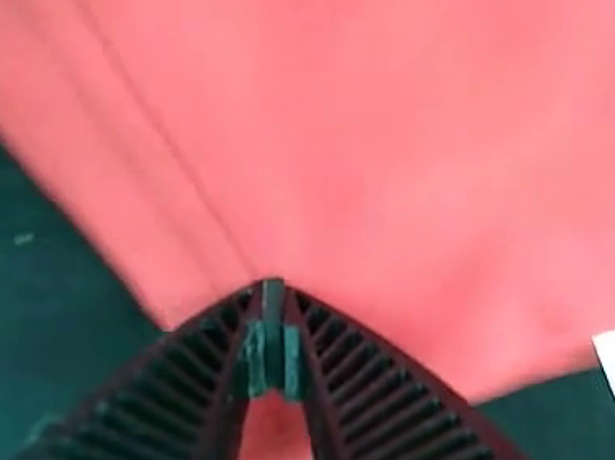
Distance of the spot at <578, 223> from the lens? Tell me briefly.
About 13.5 centimetres.
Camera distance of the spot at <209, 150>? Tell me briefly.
Approximately 12.3 centimetres.
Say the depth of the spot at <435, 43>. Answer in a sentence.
The camera is 11.5 centimetres from the spot at <435, 43>.
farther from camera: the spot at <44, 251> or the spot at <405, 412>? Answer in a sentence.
I'd go with the spot at <44, 251>.
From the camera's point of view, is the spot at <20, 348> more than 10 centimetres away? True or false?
True
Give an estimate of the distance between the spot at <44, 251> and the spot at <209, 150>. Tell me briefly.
Straight line: 3.5 centimetres.
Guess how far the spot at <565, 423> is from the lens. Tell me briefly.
Close to 16.2 centimetres.
